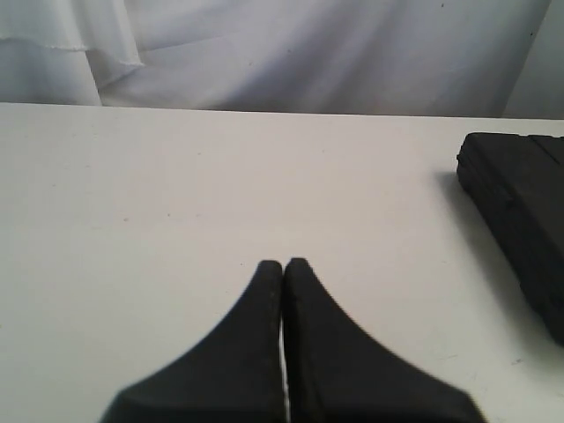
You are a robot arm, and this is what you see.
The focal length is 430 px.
Guess how far the spot at 364,344 is from the lens. Answer in inches. Roughly is fine. Digits only.
3
Depth ordering question: the spot at 407,257 in front of the spot at 42,310 relative to the camera? Reply YES or NO.
NO.
Depth ordering question: the spot at 460,96 in front of the spot at 452,250 relative to the camera? Reply YES or NO.
NO.
Does the spot at 319,103 lie farther from the camera than the spot at 364,322? Reply YES or NO.
YES.
Checking: how far is the spot at 452,250 from the spot at 460,96? Answer in inches. Roughly is fine. Digits only.
23
